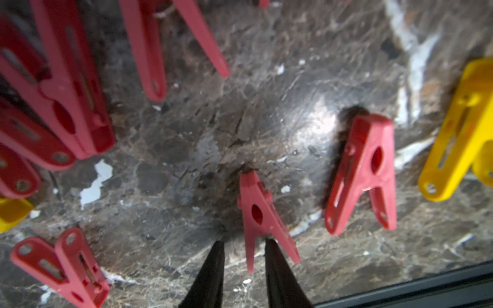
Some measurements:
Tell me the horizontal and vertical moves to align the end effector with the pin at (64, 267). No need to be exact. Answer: 9 cm left, then 1 cm down.
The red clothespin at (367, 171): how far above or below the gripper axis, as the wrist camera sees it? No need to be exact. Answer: 5 cm up.
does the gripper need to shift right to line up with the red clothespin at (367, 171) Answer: Yes.
